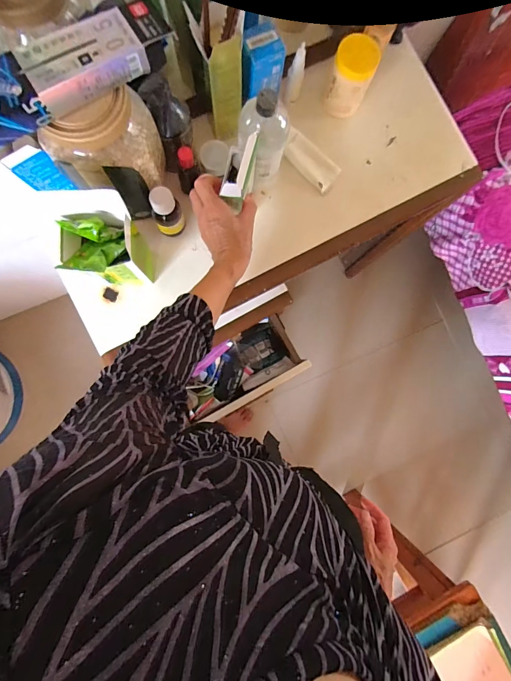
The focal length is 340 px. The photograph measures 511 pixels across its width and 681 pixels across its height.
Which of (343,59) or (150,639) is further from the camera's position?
(343,59)

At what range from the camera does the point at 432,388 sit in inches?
54.29

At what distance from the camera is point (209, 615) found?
0.514ft

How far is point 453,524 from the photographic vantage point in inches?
52.27

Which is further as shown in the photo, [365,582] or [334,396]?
[334,396]

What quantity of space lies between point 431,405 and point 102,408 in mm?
1409

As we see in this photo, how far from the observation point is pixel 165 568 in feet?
0.522

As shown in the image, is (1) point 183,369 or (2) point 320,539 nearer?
(2) point 320,539

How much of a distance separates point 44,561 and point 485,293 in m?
1.171

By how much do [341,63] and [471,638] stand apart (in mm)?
1047

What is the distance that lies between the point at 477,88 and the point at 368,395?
0.996 metres

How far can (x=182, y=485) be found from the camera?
193mm

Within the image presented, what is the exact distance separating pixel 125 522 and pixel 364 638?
172 millimetres

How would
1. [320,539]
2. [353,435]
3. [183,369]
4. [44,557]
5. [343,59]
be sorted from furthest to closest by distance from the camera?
[353,435] > [343,59] > [183,369] > [320,539] > [44,557]

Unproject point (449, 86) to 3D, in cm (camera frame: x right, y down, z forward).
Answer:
(46.3, -60.7, 81.4)

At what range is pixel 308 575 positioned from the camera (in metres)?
0.207

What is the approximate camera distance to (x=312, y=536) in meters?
0.252

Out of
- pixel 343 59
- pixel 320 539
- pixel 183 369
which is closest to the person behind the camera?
pixel 320 539

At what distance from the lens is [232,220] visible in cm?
46.5

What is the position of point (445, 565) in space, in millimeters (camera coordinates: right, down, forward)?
(727, 863, 1303)

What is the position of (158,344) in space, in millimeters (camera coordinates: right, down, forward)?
(-111, 5, 388)

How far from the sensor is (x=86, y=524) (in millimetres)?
145

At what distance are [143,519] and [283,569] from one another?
92 millimetres
